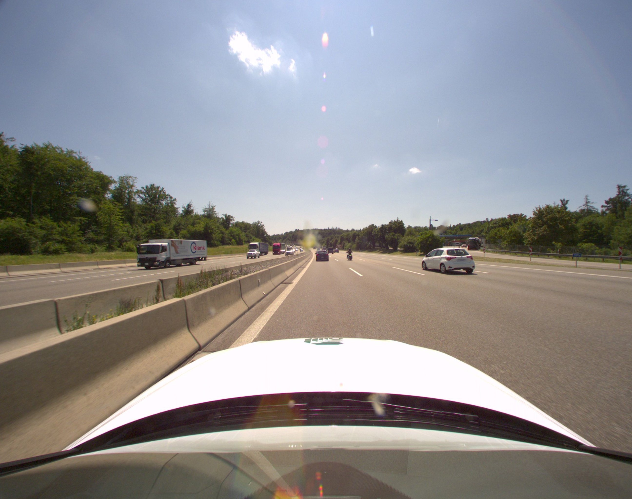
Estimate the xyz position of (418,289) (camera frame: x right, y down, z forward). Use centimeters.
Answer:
(362, 150, 870)

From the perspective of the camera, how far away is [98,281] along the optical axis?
1367 cm

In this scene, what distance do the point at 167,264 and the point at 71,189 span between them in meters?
61.7

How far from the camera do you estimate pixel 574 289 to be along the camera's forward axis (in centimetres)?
794

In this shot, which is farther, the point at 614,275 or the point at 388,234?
the point at 388,234

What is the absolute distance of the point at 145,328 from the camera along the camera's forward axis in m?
2.82

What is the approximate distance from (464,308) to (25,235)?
5716cm

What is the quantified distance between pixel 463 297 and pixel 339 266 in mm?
14200

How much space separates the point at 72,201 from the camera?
2429 inches

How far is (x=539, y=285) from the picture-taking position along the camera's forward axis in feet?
29.2

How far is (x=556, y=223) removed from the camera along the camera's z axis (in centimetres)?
4052

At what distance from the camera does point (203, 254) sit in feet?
101

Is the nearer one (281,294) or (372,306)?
(372,306)

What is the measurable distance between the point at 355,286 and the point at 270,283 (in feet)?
11.4

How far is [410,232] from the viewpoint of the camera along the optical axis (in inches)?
2839

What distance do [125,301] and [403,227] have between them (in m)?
80.8

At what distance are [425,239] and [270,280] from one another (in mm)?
50297

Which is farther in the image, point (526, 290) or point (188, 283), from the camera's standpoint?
point (526, 290)

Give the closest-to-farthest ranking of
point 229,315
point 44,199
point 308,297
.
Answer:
1. point 229,315
2. point 308,297
3. point 44,199

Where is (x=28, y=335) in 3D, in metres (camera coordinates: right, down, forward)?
(-4.07, 1.21, 3.30)

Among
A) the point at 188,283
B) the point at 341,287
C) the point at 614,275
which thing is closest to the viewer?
the point at 188,283

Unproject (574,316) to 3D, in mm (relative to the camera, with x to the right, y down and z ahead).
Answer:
(5384, 1425, 5016)

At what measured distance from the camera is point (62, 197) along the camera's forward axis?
59.8 metres
